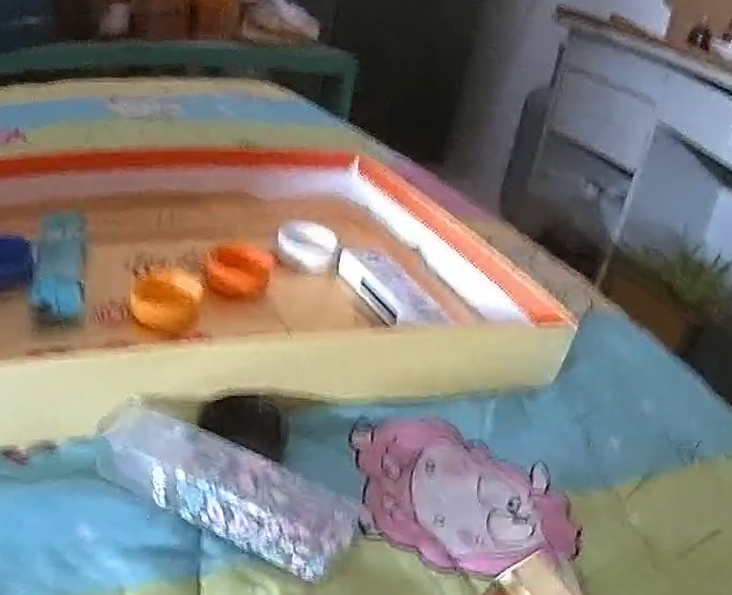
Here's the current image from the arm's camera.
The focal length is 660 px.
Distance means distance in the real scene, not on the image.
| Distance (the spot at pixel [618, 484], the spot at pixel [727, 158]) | 123.1 centimeters. |
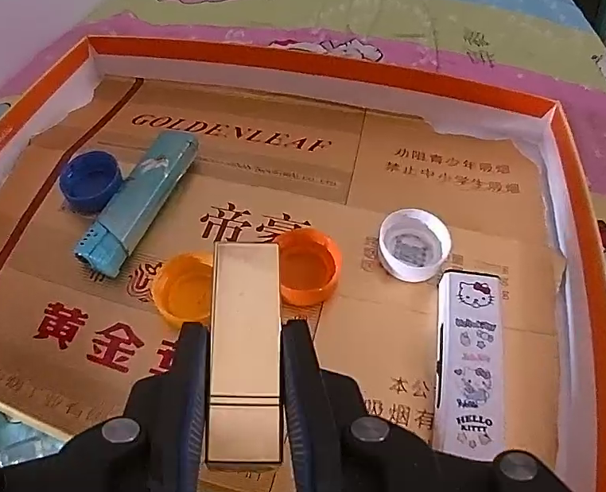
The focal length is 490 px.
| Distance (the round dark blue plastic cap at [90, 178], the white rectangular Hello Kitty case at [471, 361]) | 18.7 centimeters. |
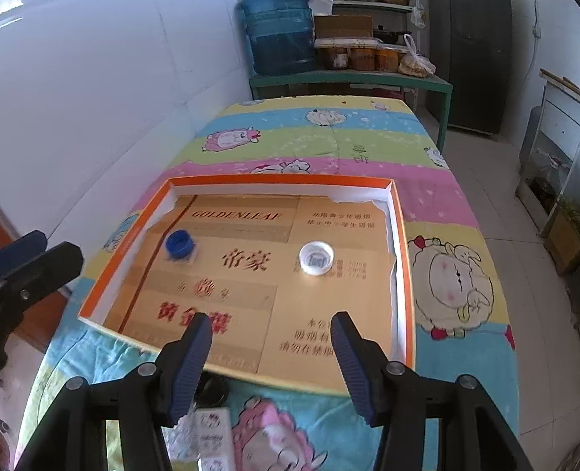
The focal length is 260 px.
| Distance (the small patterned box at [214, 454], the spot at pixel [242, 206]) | 27.3 centimeters. |
